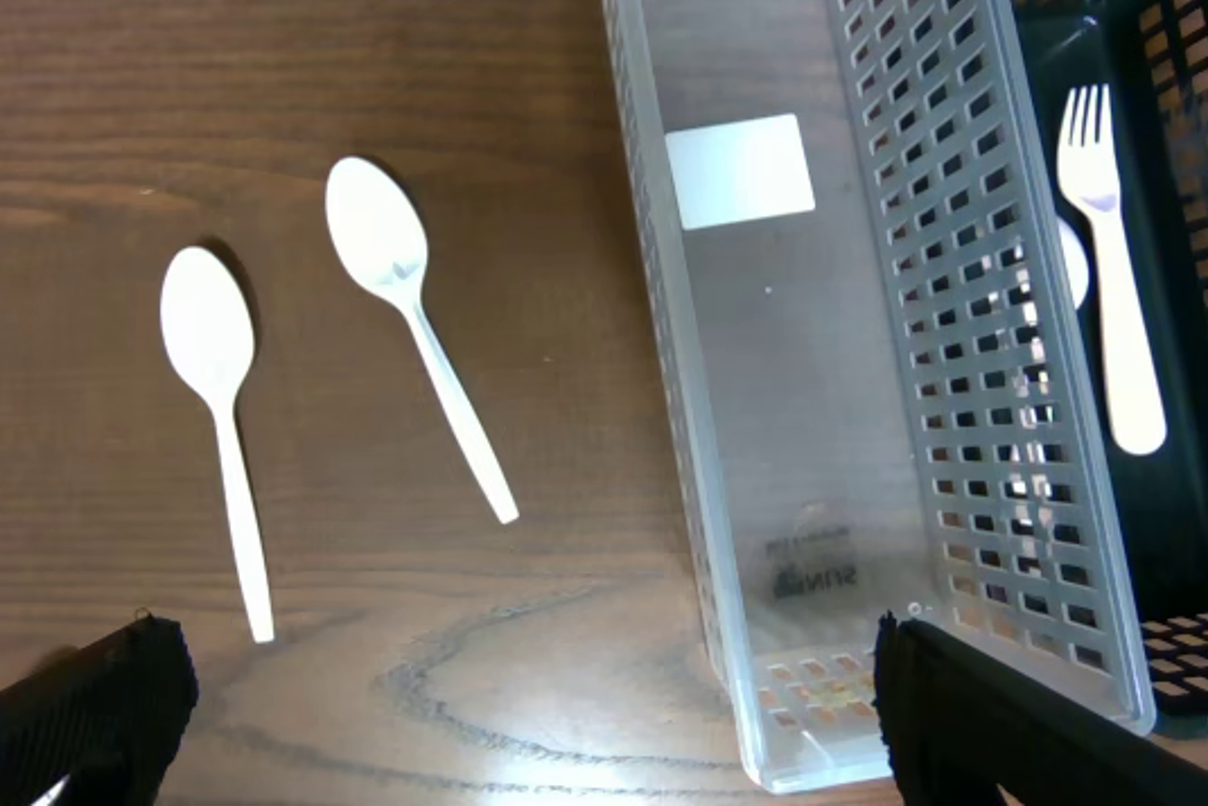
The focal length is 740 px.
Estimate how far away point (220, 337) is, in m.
0.314
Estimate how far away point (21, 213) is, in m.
0.324
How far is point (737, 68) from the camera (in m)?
0.331
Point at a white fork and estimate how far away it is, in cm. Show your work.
Location: (1089, 177)
Edges: (1075, 88), (1139, 455)
Size in pixels = √((1139 - 1075)² + (455 - 88)²) = 373 px
Physical size ≈ 16.3 cm
Depth = focal length · physical size / size in pixels = 740 · 16.3 / 373 = 32.3 cm
